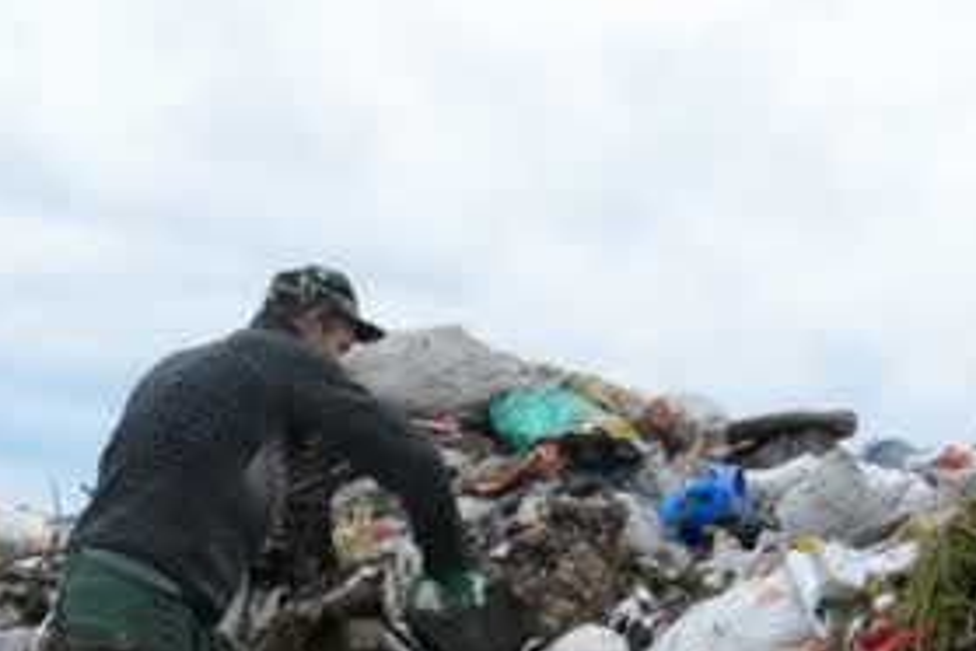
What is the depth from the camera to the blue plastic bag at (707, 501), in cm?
486.7
